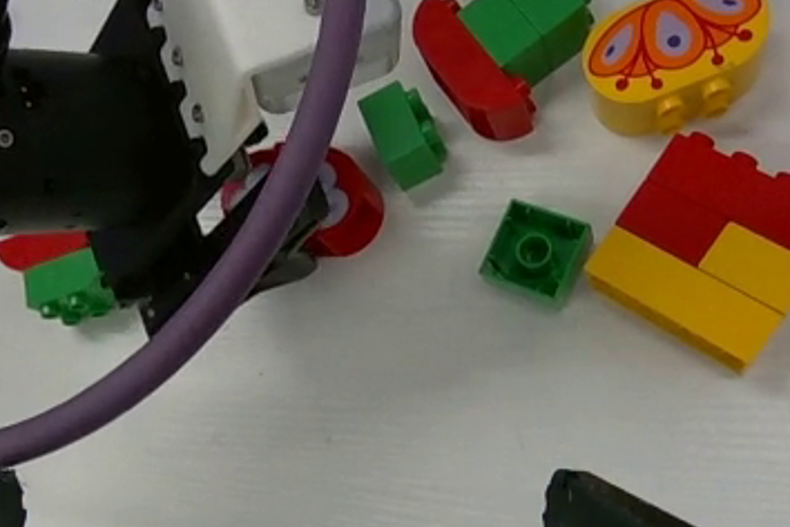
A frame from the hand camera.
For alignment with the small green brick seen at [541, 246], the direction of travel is right.
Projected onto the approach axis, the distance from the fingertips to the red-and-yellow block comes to 142 mm.
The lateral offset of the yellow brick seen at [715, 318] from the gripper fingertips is 144 mm to the right.
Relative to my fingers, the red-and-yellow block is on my right.
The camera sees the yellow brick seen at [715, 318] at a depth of 291 mm.
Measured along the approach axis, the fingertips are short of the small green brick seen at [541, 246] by 171 mm.
